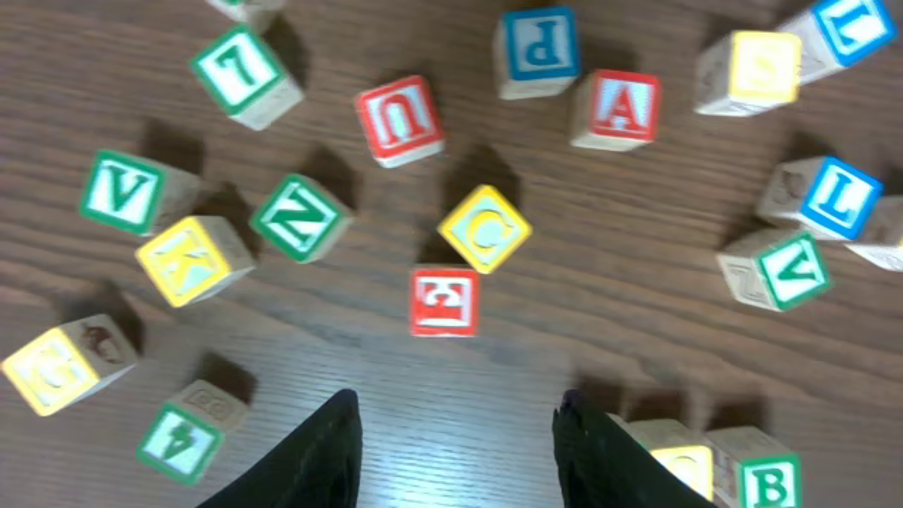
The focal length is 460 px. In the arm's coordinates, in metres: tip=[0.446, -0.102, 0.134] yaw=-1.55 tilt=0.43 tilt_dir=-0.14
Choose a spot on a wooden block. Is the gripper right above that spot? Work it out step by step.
Wooden block: at (195, 258)
Going straight down, the gripper lands at: (434, 321)
Gap right in the image ≈ -0.103 m
Gap up in the image ≈ 0.027 m
Image right, in the arm's axes = (cos(yaw), sin(yaw)) = (cos(-1.55), sin(-1.55)) = (0.021, -1.000)
Image up, in the arm's axes = (-sin(yaw), cos(yaw)) = (1.000, 0.021)
Move = gap right · image right + gap up · image up = -0.103 · (0.021, -1.000) + 0.027 · (1.000, 0.021) = (0.025, 0.104) m
Target = tip + move = (0.446, -0.102) + (0.025, 0.104) = (0.471, 0.002) m
Length of the move = √(0.025² + 0.104²) = 0.107 m
Lined up (within 0.02 m)? 0.107 ≥ 0.02, so no
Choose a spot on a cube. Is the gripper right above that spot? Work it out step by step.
Cube: at (76, 359)
Going straight down, the gripper lands at: (434, 321)
Gap right in the image ≈ -0.156 m
Gap up in the image ≈ -0.017 m
Image right, in the arm's axes = (cos(yaw), sin(yaw)) = (cos(-1.55), sin(-1.55)) = (0.021, -1.000)
Image up, in the arm's axes = (-sin(yaw), cos(yaw)) = (1.000, 0.021)
Move = gap right · image right + gap up · image up = -0.156 · (0.021, -1.000) + (-0.017) · (1.000, 0.021) = (-0.020, 0.156) m
Target = tip + move = (0.446, -0.102) + (-0.020, 0.156) = (0.426, 0.054) m
Length of the move = √((-0.020)² + 0.156²) = 0.157 m
Lined up (within 0.02 m)? 0.157 ≥ 0.02, so no
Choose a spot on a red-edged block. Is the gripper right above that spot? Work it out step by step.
Red-edged block: at (397, 107)
Going straight down, the gripper lands at: (434, 321)
Gap right in the image ≈ -0.017 m
Gap up in the image ≈ 0.093 m
Image right, in the arm's axes = (cos(yaw), sin(yaw)) = (cos(-1.55), sin(-1.55)) = (0.021, -1.000)
Image up, in the arm's axes = (-sin(yaw), cos(yaw)) = (1.000, 0.021)
Move = gap right · image right + gap up · image up = -0.017 · (0.021, -1.000) + 0.093 · (1.000, 0.021) = (0.093, 0.019) m
Target = tip + move = (0.446, -0.102) + (0.093, 0.019) = (0.539, -0.083) m
Length of the move = √(0.093² + 0.019²) = 0.095 m
Lined up (within 0.02 m)? 0.095 ≥ 0.02, so no
